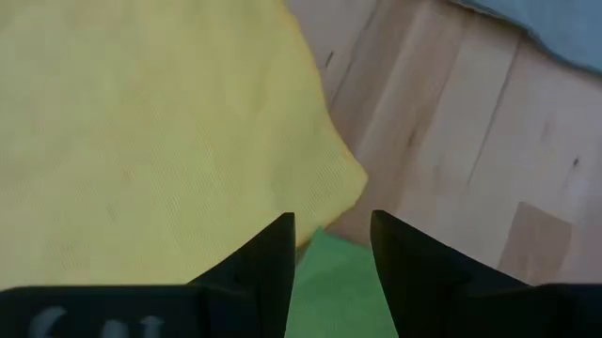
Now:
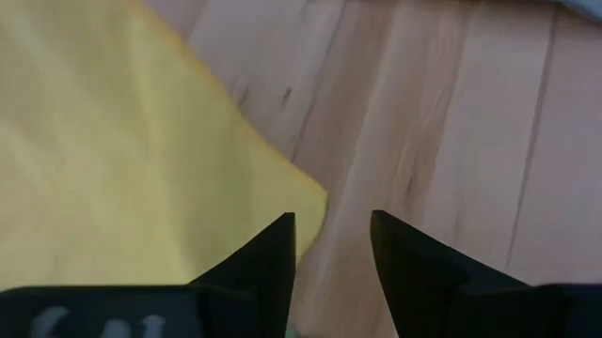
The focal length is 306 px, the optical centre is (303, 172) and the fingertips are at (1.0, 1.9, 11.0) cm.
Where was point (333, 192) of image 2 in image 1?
[356, 140]
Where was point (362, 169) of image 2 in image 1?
[378, 125]
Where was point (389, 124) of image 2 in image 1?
[402, 95]
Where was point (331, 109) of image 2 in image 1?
[363, 75]
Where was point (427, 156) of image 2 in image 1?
[424, 122]
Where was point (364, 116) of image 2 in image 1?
[385, 85]
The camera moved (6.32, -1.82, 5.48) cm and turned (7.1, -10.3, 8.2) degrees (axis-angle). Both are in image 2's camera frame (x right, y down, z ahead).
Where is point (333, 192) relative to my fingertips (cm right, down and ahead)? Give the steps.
Match in image 1: (356, 140)
Lens distortion: small
Without the rotation = (356, 140) rotated by (-7.1, 10.3, -8.2) degrees = (412, 166)
Parallax in x = 412 - 333 = 79 px
Pixels from centre = 412 - 303 = 109 px
Depth = (focal length · move right - pixels from centre · move ahead) / parallax = (306 · 6.32 - 109 · 5.48) / 79 = (1933.92 - 597.32) / 79 = 1336.6 / 79 = 16.9 cm
Right of the camera = (x - centre x) · depth / focal length = (333 - 303) · 16.9 / 306 = 1.7 cm
Down from the camera = (y - centre y) · depth / focal length = (192 - 172) · 16.9 / 306 = 1.1 cm
Offset = (right, down, depth) - fingertips = (1.7, 1.1, 16.9) - (1.0, 1.9, 11.0) = (0.7, -0.8, 5.9) cm
Would the fingertips close on that exact spot? no
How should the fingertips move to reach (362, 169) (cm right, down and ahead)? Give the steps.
Match in image 1: (378, 125)
Lens distortion: small
Without the rotation = (378, 125) rotated by (-7.1, 10.3, -8.2) degrees = (433, 147)
Parallax in x = 433 - 362 = 71 px
Pixels from centre = 433 - 303 = 130 px
Depth = (focal length · move right - pixels from centre · move ahead) / parallax = (306 · 6.32 - 130 · 5.48) / 71 = (1933.92 - 712.4) / 71 = 1221.52 / 71 = 17.2 cm
Right of the camera = (x - centre x) · depth / focal length = (362 - 303) · 17.2 / 306 = 3.3 cm
Down from the camera = (y - centre y) · depth / focal length = (169 - 172) · 17.2 / 306 = -0.2 cm
Offset = (right, down, depth) - fingertips = (3.3, -0.2, 17.2) - (1.0, 1.9, 11.0) = (2.3, -2.1, 6.2) cm
Would the fingertips close on that exact spot? no
